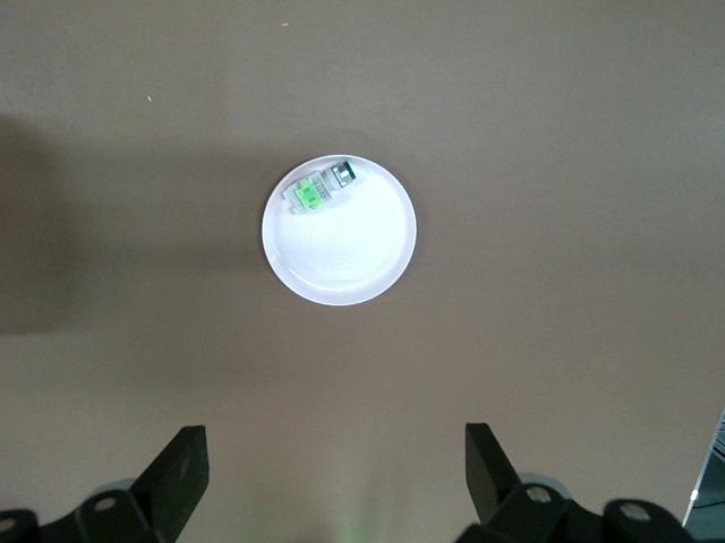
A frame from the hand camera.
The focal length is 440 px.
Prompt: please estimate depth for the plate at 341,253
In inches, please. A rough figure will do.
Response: About 22 in.

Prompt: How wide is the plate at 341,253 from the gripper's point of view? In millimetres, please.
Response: About 185 mm.

